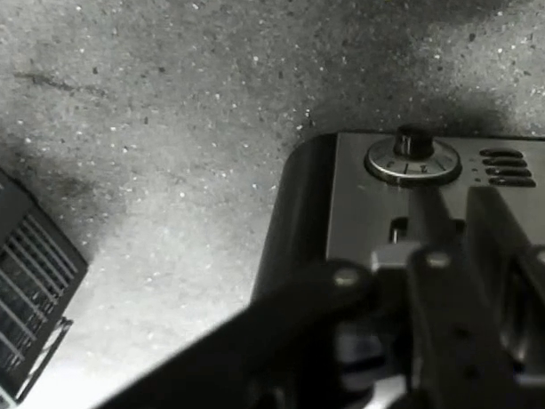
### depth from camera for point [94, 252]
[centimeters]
45.6 cm

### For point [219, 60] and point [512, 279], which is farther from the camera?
point [219, 60]

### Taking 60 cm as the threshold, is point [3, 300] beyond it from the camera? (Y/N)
N

